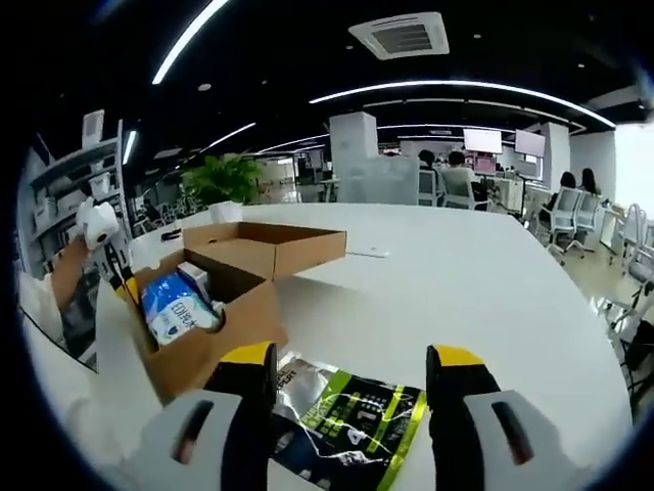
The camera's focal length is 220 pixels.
measured depth of the spot at pixel (235, 166) (mm) ... 739
the white table near (479, 297) camera depth (mm) ... 285
spatial distance the spot at pixel (512, 307) to the green-and-black soft packet near (353, 420) (mm) ... 275
the spot at pixel (511, 193) distance from the white table near (479, 297) (mm) ... 4522
range to the green-and-black soft packet near (353, 420) (mm) ... 138
depth of the spot at pixel (516, 325) (mm) ... 210
farther from viewpoint the spot at pixel (369, 374) vs the spot at pixel (511, 193) ... spot at pixel (511, 193)
viewer distance to the spot at pixel (246, 250) (mm) ... 352
